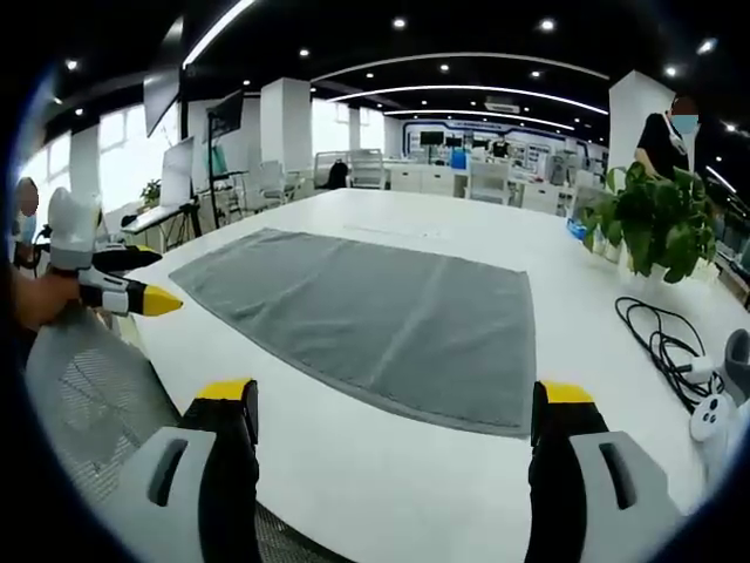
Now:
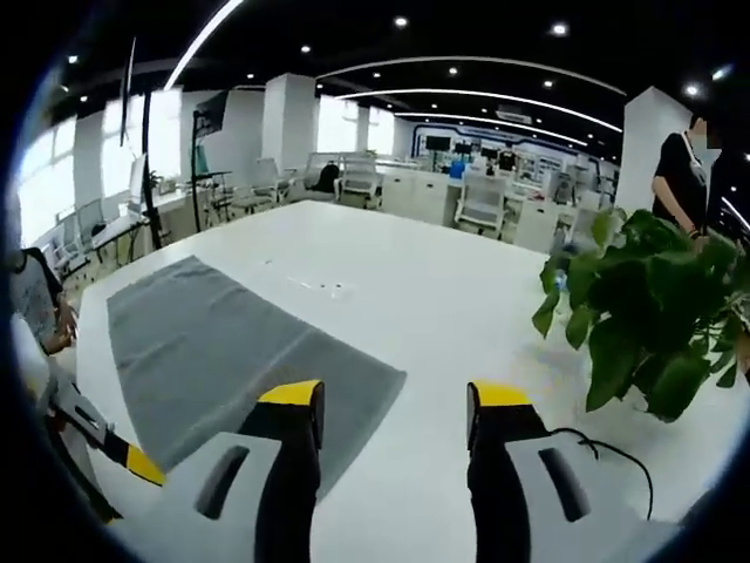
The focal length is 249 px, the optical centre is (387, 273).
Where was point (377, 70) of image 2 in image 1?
[371, 71]
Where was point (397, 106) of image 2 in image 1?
[387, 105]
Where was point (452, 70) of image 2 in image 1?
[444, 67]
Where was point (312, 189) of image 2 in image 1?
[322, 187]
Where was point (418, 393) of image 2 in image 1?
[538, 282]
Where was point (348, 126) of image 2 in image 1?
[340, 127]
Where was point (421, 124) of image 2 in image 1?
[409, 122]
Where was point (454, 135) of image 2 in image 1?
[444, 129]
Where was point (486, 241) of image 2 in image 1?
[514, 209]
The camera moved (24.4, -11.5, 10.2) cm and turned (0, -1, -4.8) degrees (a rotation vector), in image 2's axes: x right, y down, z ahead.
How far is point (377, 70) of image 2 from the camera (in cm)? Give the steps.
Match in image 1: (371, 71)
Lens distortion: too large to triangulate
Depth by eye: about 374.1 cm
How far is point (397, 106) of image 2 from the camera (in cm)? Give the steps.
Match in image 1: (387, 105)
Lens distortion: too large to triangulate
Depth by eye: about 574.9 cm
